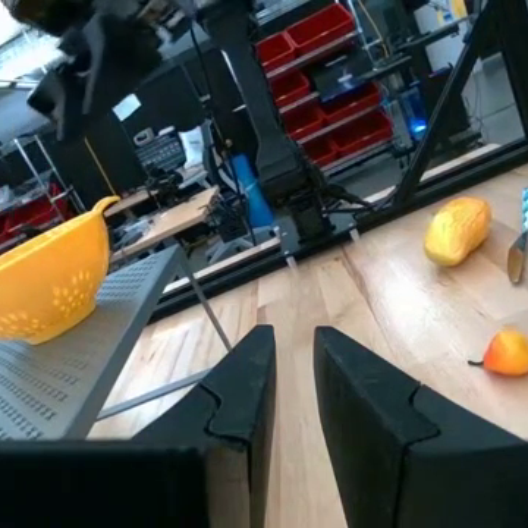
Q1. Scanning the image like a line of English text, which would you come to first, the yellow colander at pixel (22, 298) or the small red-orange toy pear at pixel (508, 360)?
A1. the yellow colander

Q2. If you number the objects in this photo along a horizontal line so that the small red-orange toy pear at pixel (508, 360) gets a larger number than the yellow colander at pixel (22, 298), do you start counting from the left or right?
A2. left

